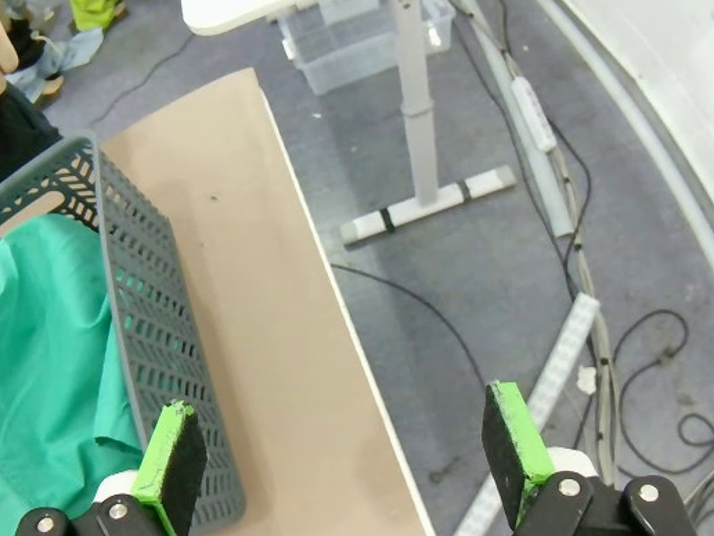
1. I need the depth offset of point [536, 189] relative to point [648, 389], please.
around 0.248 m
2. What's the depth of the basket located at [145, 294] in this frame?
around 0.316 m
3. Is point [231, 22] farther from the camera than point [685, 75], or is it the other way around?
point [685, 75]
